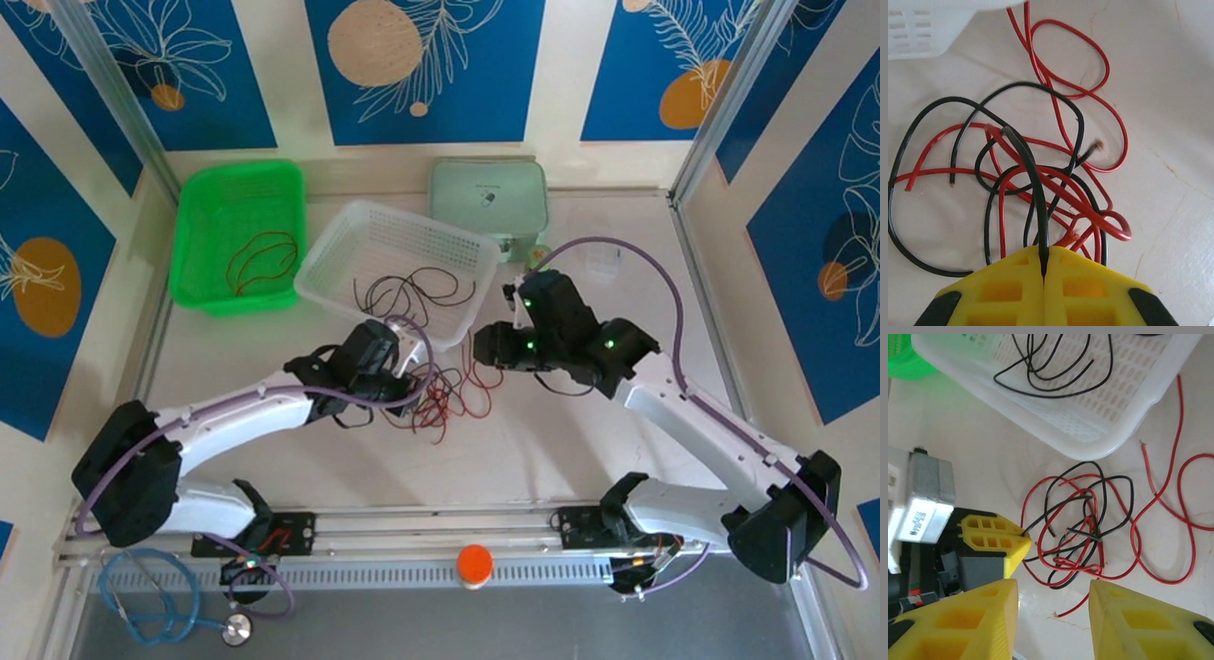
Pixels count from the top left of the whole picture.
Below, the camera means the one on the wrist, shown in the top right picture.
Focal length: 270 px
**What distance separates the point at <1111, 185> from the point at <1091, 180> in millimetres? Reply in plain English.**
Straight-line distance, the point at <1111, 185> to the point at <1091, 180>: 18 millimeters.

**The point at <1111, 185> is how far from the camera in millimetres? Reply in plain English.**
The distance between the camera and the point at <1111, 185> comes out to 210 millimeters.

**From the camera's point of view, is the point at <924, 301> more than 120 millimeters away?**
Yes.

